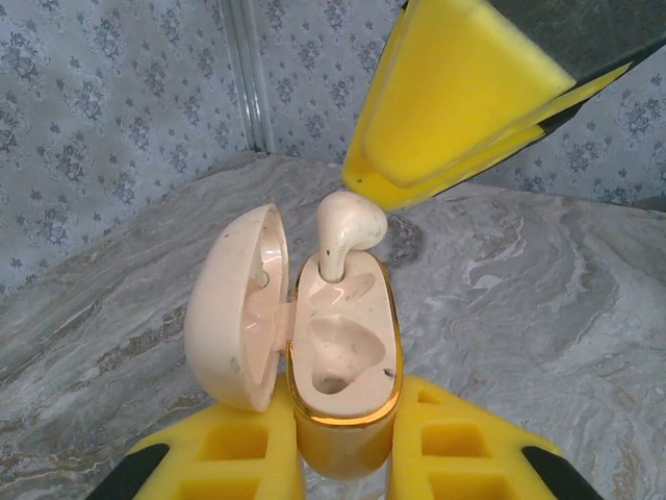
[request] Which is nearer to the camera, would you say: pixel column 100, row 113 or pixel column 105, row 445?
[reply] Pixel column 105, row 445.
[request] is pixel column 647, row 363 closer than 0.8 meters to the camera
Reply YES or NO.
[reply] YES.
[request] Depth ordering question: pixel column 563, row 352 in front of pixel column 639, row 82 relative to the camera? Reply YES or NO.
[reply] YES.
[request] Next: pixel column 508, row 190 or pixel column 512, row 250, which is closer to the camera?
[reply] Pixel column 512, row 250.
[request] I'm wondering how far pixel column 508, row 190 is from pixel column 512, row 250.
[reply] 0.157 meters.
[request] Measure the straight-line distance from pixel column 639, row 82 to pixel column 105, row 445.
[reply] 0.700 meters.
